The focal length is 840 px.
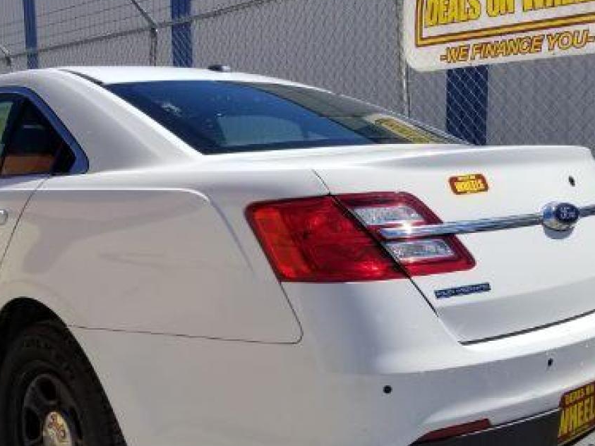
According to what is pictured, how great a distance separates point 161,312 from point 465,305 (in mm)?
800

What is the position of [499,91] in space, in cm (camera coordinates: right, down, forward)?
(254, -165, 1082)

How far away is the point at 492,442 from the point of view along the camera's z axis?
7.02 feet

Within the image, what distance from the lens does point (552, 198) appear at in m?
2.51

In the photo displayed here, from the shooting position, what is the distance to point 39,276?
8.57 feet

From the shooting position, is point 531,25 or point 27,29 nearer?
point 531,25

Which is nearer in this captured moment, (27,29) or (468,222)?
(468,222)

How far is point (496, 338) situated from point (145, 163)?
1150mm

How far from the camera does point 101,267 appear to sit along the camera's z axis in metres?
2.41

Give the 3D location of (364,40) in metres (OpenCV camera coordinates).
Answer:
(0.92, -2.52, 11.80)

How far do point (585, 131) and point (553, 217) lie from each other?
8427mm

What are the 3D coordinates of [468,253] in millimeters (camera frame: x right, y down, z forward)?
(440, 80, 2191)

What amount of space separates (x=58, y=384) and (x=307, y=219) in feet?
3.54

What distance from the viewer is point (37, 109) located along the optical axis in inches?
119

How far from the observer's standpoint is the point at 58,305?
2.52m

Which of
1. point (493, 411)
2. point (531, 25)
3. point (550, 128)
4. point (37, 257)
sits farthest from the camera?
point (550, 128)

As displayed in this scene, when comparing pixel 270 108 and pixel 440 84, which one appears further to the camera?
pixel 440 84

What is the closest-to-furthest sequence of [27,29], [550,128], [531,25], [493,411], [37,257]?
1. [493,411]
2. [37,257]
3. [531,25]
4. [550,128]
5. [27,29]

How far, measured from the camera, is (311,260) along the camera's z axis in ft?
6.69

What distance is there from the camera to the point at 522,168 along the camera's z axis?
250 cm

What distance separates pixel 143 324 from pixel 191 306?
183 mm

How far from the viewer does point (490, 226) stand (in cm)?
228

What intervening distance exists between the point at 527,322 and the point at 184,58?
1279 centimetres
